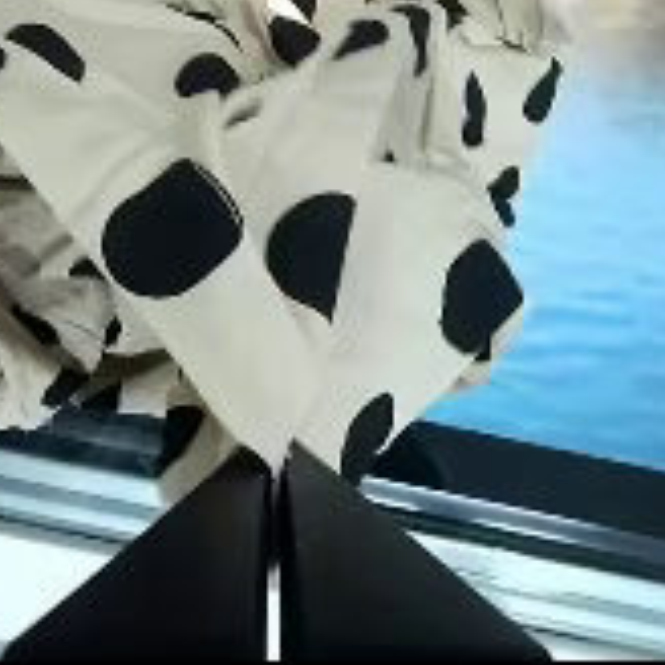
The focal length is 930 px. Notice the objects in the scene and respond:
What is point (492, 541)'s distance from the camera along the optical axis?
0.505m

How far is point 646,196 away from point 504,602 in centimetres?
22.5

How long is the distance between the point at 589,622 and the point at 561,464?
9.1cm

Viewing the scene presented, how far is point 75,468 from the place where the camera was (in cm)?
49.1

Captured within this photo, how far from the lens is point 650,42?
45.4 cm

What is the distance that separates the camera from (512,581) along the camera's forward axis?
1.668 ft

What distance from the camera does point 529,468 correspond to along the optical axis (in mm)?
499

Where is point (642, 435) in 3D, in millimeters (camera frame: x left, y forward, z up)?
(-160, 494, -54)

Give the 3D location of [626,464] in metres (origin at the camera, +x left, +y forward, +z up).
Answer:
(-0.154, 0.499, -0.070)

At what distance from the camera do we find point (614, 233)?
47.1 centimetres

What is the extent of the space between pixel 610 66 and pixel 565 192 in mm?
61

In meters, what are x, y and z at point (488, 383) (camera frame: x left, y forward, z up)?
(-0.080, 0.487, -0.026)

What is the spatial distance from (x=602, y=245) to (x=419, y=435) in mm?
132

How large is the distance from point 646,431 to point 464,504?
0.101m

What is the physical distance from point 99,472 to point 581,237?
0.910 ft

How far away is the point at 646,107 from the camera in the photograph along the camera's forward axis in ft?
1.510

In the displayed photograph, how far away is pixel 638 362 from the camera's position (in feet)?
1.589

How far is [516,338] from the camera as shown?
0.481 m
